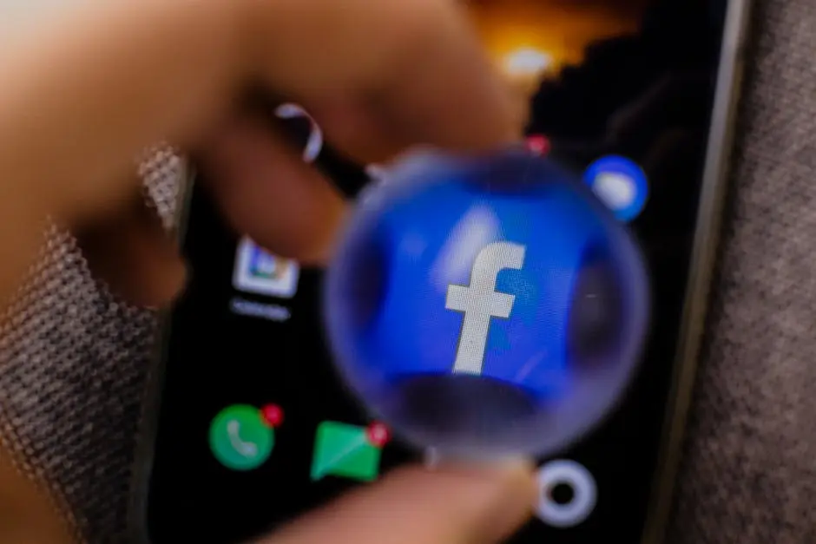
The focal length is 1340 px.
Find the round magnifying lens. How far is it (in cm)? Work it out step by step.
Location: (486, 304)
Edge pixels: (335, 260), (640, 351)
Apparent span = √((640 − 335)² + (351 − 260)²) = 318 px
Real span ≈ 3.9 cm
Depth = focal length × real span ÷ apparent span = 1340 × 3.9 ÷ 318 = 16.4 cm
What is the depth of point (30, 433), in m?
0.20
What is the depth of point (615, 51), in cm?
19.0
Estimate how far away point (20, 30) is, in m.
0.14
